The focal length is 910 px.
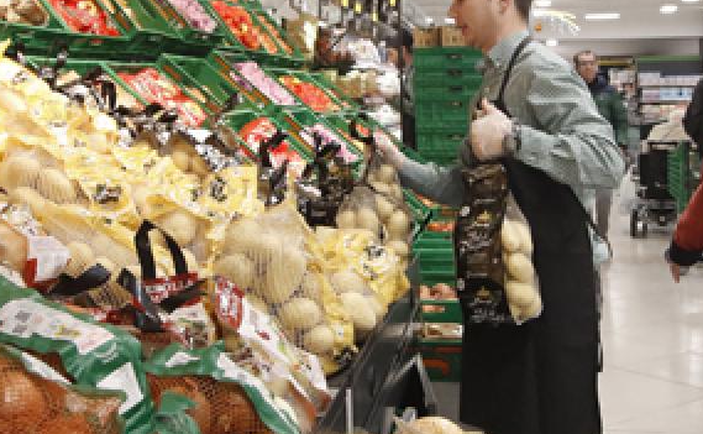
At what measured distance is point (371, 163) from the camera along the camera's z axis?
9.48ft

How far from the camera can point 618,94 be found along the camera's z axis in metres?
8.98

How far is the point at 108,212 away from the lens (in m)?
1.80

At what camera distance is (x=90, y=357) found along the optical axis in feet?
3.48

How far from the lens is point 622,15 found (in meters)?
26.8

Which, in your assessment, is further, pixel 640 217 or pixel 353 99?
pixel 640 217

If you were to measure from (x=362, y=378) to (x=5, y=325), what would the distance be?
0.88 metres

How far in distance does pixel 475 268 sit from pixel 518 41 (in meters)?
0.68

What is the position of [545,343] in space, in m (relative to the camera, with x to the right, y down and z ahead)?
(0.53, 0.34, 2.45)

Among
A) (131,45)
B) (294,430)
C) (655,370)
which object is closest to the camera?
(294,430)

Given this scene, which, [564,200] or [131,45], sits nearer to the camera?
[564,200]

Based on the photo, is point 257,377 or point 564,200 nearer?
point 257,377

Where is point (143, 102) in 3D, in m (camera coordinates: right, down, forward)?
(-0.69, -0.39, 3.06)

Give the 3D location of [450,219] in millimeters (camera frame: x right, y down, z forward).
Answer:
(494, 9, 4503)

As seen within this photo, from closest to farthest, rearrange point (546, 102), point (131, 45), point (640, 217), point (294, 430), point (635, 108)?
1. point (294, 430)
2. point (546, 102)
3. point (131, 45)
4. point (640, 217)
5. point (635, 108)

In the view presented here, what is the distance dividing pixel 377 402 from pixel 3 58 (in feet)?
4.37

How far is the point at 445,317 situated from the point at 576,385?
91 cm

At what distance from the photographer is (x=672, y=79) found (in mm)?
27283

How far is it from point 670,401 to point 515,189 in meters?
2.76

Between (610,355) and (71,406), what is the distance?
16.2 ft

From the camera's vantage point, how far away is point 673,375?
5080 mm

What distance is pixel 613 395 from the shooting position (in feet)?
15.7

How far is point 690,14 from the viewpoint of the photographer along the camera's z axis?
2717 cm
